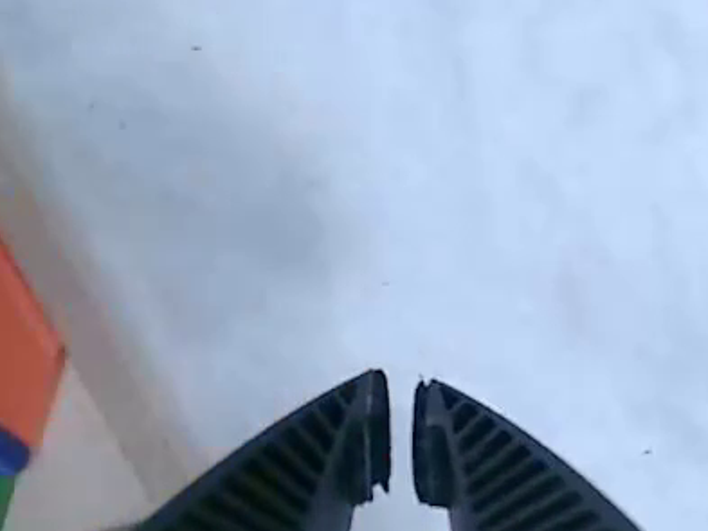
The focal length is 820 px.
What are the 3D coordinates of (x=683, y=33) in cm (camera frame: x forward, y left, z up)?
(14.1, -5.8, 4.1)

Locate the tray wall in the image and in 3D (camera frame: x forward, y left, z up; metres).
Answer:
(60, 294), at (0.173, 0.060, -0.006)

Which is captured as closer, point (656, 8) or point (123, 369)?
point (656, 8)

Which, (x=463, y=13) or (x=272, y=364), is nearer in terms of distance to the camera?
(x=463, y=13)

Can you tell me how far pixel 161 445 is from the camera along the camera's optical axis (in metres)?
0.190

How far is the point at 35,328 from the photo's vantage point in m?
0.173

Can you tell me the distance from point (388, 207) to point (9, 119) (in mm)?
75

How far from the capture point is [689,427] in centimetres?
17.4

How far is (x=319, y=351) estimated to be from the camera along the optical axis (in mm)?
176

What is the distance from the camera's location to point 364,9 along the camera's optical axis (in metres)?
0.146

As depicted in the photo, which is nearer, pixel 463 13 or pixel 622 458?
pixel 463 13

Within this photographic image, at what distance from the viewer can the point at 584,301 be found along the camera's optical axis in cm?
16.4

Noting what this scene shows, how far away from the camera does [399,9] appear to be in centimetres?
14.5

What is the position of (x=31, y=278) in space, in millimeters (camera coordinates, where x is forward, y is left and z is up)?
(171, 65, -3)

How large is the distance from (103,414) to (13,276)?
3.5cm

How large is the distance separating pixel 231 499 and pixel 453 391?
40 mm

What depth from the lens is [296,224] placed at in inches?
6.48

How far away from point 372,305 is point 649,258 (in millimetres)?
57
